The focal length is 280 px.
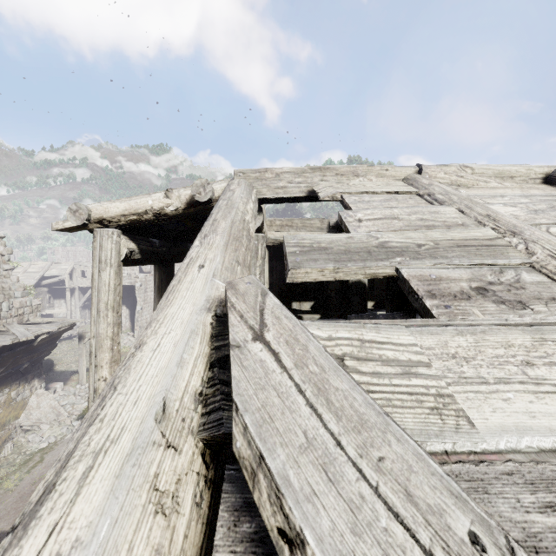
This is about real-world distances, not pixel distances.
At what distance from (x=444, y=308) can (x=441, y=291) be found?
0.60 feet

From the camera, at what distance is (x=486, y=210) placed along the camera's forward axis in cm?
261

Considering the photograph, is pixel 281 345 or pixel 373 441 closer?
pixel 373 441

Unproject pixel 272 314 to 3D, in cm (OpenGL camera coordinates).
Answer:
(-2, -16, -121)

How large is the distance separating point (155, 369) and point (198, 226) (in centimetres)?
536

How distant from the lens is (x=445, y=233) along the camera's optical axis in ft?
7.77

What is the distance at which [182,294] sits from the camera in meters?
1.52

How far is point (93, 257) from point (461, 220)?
4827mm

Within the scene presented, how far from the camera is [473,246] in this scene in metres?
2.17

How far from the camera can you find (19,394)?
14641mm

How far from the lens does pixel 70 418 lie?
16.1 meters

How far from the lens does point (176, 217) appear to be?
170 inches

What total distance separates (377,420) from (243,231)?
77.0 inches

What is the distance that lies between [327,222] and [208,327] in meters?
7.68

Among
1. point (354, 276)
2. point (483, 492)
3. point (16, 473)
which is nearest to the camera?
point (483, 492)

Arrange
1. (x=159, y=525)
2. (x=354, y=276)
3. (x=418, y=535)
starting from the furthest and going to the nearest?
1. (x=354, y=276)
2. (x=159, y=525)
3. (x=418, y=535)

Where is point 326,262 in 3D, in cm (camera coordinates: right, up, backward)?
(36, 11, -206)

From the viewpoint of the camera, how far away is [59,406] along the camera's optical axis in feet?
53.4

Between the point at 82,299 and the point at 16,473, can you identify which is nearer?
the point at 16,473

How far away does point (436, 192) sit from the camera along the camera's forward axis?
10.6 feet

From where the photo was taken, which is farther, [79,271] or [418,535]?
[79,271]

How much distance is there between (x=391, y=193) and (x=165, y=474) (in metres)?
3.57

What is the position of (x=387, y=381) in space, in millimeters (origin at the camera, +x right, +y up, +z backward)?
(440, -419, -1122)
